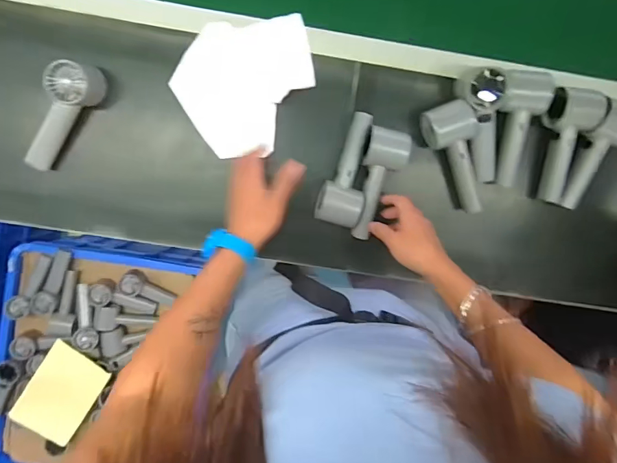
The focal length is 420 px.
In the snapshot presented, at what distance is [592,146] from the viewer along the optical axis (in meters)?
0.59

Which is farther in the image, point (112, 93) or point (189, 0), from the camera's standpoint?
point (189, 0)

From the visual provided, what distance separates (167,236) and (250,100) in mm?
244

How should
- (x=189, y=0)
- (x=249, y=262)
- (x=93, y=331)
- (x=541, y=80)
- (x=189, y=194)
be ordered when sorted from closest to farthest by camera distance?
(x=249, y=262)
(x=541, y=80)
(x=189, y=194)
(x=189, y=0)
(x=93, y=331)

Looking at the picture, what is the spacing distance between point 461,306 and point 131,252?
88.5 cm

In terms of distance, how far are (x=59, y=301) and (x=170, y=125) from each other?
65.9cm

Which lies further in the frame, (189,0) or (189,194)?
(189,0)

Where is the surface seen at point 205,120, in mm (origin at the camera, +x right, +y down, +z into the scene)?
(-146, -158, 590)

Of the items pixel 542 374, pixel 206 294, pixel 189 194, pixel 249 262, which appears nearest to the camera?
pixel 542 374

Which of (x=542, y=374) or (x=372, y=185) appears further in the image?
(x=372, y=185)

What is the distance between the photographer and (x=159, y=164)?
0.61m

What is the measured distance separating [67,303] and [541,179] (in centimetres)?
103.1

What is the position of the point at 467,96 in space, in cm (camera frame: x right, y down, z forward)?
(21.2, -18.0, 56.6)

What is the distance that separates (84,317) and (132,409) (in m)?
0.77

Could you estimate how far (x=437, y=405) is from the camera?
221mm

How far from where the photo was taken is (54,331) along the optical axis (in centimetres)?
99.6

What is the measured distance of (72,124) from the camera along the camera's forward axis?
57.1cm

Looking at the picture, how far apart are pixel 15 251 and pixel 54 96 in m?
0.65

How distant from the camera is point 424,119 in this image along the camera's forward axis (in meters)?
0.60

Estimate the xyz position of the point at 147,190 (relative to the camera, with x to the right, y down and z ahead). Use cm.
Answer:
(-24.3, -6.2, 62.4)

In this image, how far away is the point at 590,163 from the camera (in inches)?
23.53

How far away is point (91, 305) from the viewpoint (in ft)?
3.25

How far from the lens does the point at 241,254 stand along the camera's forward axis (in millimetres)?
481
